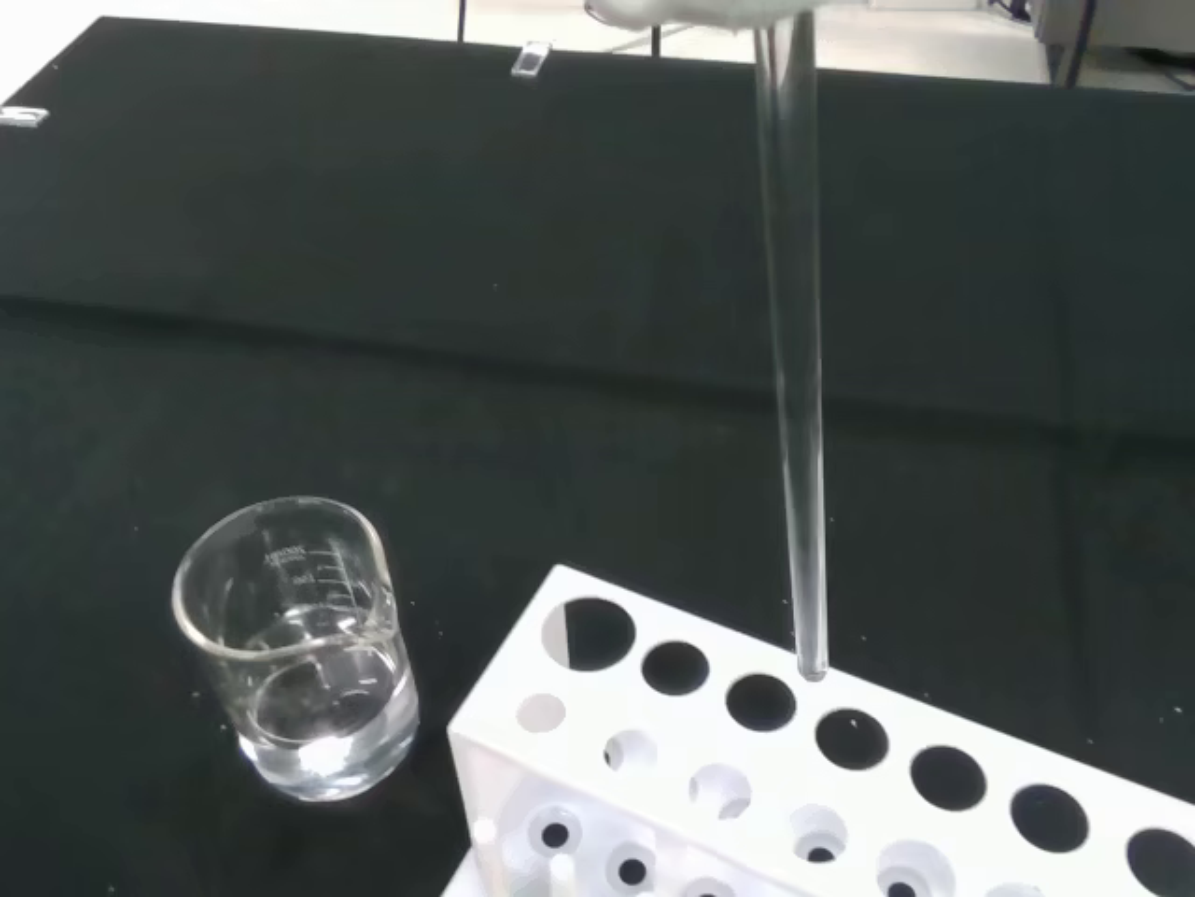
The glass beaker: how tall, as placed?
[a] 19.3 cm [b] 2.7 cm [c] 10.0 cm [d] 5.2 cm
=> c
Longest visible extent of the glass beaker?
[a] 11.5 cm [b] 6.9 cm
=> a
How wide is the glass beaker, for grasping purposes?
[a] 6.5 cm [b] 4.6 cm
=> a
